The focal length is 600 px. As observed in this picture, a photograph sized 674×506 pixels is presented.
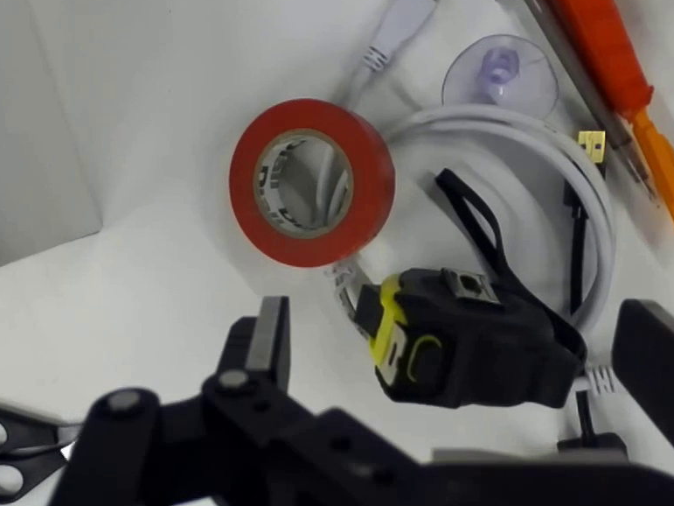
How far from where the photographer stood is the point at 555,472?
0.088 meters

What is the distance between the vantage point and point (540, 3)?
236 millimetres

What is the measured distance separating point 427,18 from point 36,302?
220 mm

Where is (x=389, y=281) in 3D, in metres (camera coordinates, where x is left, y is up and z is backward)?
(-0.020, -0.011, -0.234)

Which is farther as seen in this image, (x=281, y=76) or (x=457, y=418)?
(x=457, y=418)

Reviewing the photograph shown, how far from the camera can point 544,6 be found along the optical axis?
0.236m

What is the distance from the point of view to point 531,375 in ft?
0.662

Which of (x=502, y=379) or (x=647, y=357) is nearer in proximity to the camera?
(x=647, y=357)

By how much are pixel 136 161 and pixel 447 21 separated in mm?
146

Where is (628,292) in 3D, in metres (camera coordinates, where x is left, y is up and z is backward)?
(-0.127, -0.017, -0.261)

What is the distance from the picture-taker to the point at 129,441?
0.319 ft

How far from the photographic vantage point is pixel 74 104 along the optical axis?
263mm

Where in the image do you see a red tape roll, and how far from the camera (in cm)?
[374,186], 22.6 cm

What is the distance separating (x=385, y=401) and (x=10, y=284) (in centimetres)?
18.6

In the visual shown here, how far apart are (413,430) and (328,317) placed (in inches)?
2.65

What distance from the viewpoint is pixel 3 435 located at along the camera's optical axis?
0.298 meters

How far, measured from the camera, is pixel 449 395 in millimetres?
197

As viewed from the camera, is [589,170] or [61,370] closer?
[589,170]

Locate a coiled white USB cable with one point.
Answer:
(601, 229)
